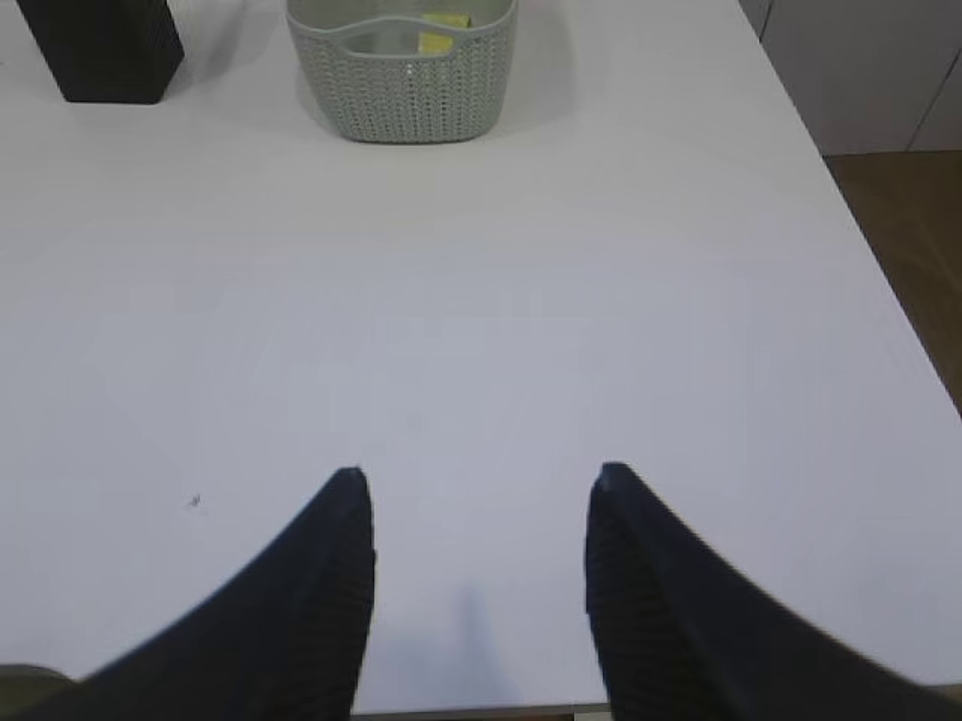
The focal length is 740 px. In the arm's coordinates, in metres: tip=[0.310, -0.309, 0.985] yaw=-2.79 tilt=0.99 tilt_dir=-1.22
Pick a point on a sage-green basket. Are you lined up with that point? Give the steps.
Sage-green basket: pixel (385, 90)
Spot straight below the gripper: (472, 680)
Error right in the picture ≈ -0.053 m
Error up in the picture ≈ 0.353 m
Picture right, in the arm's axes = (cos(yaw), sin(yaw)) = (cos(-2.79), sin(-2.79)) = (-0.939, -0.344)
Picture up, in the arm's axes = (-sin(yaw), cos(yaw)) = (0.344, -0.939)
Move = error right × picture right + error up × picture up = -0.053 × (-0.939, -0.344) + 0.353 × (0.344, -0.939) = (0.171, -0.313) m
Target = tip + move = (0.310, -0.309) + (0.171, -0.313) = (0.481, -0.622) m
Distance to move = √(0.171² + (-0.313)²) = 0.357 m
Lined up (within 0.02 m)? 0.357 ≥ 0.02, so no
